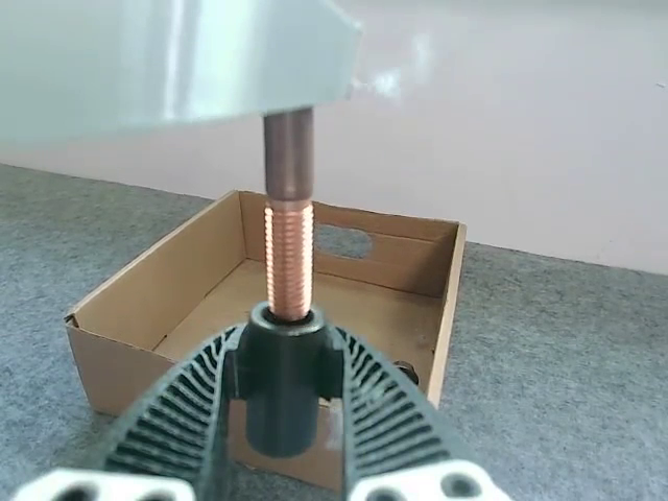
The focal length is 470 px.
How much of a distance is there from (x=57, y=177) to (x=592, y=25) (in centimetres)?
58.5

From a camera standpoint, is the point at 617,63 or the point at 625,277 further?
the point at 625,277

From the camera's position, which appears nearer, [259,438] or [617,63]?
[259,438]

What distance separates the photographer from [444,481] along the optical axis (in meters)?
0.073

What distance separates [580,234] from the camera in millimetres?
424

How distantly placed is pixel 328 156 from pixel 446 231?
0.549 feet

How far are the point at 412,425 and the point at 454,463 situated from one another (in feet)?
0.040

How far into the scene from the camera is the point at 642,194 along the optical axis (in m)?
0.392

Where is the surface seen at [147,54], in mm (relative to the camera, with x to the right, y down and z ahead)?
(-25, -25, 61)

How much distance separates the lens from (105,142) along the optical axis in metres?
0.549

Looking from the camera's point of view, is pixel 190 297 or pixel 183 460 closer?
pixel 183 460

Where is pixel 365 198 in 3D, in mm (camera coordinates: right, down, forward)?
(22, -53, 480)

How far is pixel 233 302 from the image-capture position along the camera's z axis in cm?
35.1

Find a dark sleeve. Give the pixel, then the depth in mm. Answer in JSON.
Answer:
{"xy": [280, 391], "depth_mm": 112}

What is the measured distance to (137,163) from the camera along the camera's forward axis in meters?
0.549

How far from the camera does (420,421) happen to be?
9.0 cm

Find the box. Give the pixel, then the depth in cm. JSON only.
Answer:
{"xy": [118, 367], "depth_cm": 24.0}

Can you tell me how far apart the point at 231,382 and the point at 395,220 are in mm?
271

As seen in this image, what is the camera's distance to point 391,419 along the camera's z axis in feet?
0.295
